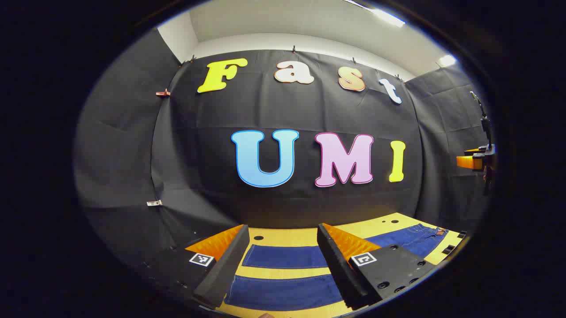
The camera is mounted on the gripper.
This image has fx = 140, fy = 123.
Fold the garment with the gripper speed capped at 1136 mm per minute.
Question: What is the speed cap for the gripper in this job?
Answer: 1136 mm per minute

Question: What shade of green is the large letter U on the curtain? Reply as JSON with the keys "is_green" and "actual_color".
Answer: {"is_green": false, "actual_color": "blue"}

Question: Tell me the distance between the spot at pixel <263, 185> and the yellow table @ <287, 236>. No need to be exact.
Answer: About 36 cm.

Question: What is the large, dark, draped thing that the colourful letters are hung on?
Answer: A black curtain or cloth backdrop

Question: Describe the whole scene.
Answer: A wide, round fisheye view shows a dark backdrop with colourful cut-out letters spelling "Fast UMI". Below it is a yellow surface with dark blue fabric lying on it. Two gripper fingers with orange parts and small black-and-white square markers reach in from the bottom.

